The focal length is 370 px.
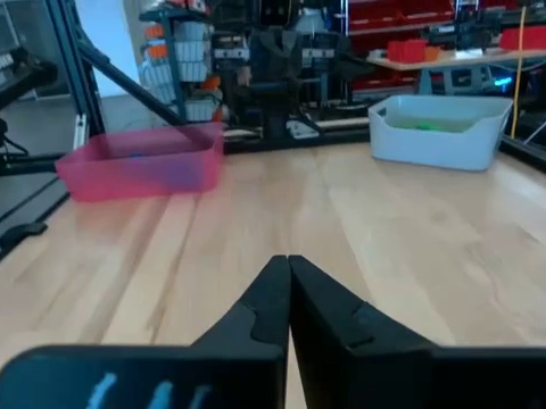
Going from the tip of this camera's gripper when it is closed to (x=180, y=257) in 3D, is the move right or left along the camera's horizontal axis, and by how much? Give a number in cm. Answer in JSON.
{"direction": "left", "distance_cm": 10.8}

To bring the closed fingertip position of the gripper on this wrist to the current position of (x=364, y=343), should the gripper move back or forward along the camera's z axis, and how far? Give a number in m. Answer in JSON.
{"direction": "back", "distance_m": 0.051}

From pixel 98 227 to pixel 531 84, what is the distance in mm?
3845

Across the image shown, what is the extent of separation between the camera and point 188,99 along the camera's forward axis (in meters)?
2.73

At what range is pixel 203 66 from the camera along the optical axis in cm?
258.2

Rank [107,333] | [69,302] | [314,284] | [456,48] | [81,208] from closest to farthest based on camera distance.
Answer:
[314,284] < [107,333] < [69,302] < [81,208] < [456,48]

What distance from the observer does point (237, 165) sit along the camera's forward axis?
66.6 cm

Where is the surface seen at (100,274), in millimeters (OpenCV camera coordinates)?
(-186, 75, 384)

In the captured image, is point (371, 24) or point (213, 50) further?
point (371, 24)

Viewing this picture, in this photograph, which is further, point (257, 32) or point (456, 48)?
point (456, 48)

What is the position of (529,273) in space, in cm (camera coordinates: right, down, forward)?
(22.9, 6.2, 34.0)

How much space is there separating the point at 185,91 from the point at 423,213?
2.60 m

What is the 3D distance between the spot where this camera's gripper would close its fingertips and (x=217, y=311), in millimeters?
231

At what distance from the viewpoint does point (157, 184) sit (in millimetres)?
556

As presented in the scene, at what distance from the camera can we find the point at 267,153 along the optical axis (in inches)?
28.08

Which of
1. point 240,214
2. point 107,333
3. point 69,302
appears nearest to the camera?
point 107,333

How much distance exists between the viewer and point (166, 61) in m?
2.49

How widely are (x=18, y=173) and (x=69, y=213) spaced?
29.5 centimetres

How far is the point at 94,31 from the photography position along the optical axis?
4332 millimetres

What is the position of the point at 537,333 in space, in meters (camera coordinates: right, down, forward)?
(0.194, 0.095, 0.279)

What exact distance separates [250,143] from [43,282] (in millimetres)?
444

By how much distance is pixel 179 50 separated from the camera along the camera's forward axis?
8.281 ft

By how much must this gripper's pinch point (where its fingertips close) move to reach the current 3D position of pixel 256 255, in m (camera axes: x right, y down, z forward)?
(-0.022, 0.036, 0.289)

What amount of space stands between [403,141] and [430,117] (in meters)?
0.12

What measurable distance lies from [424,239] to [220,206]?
265 mm

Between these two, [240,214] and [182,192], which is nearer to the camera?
[240,214]

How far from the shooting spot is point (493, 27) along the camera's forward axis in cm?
253.3
